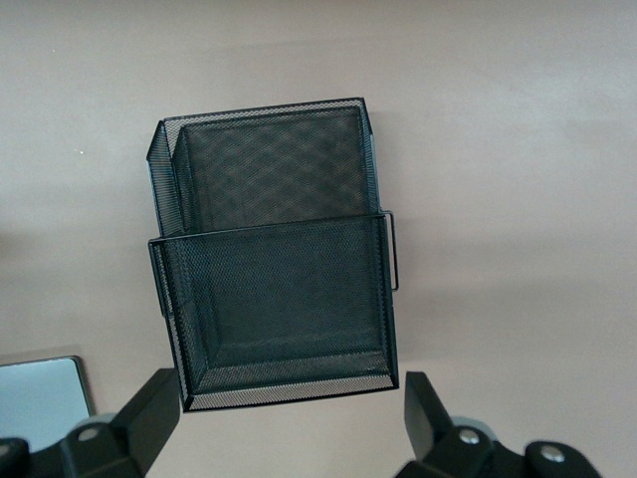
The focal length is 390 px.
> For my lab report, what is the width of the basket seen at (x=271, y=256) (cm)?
Approximately 26.0 centimeters.
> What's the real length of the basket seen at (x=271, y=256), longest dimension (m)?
Approximately 0.376 meters.
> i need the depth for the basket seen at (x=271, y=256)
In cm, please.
Approximately 55.3 centimeters.
